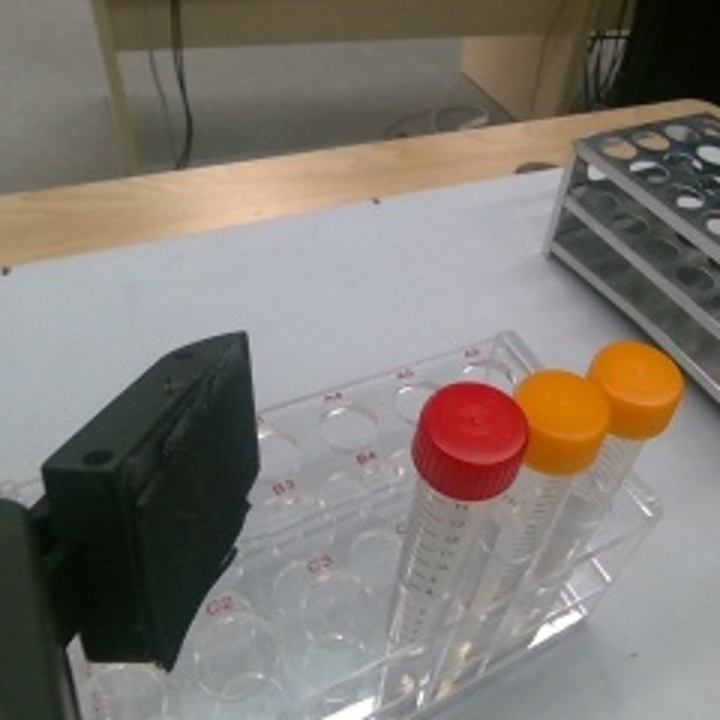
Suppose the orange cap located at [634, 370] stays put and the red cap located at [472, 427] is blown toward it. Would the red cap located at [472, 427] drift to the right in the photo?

Yes

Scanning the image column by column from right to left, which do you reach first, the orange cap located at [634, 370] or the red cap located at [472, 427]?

The orange cap

